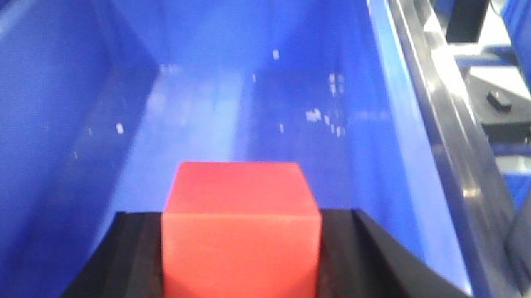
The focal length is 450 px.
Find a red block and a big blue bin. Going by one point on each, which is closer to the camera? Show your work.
Red block: pixel (243, 221), depth ≈ 10.2 cm
Big blue bin: pixel (139, 60), depth ≈ 63.4 cm
Compare the depths: 10.2 < 63.4
Answer: red block
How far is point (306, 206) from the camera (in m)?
0.106
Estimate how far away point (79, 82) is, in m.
0.541
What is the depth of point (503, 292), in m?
0.377
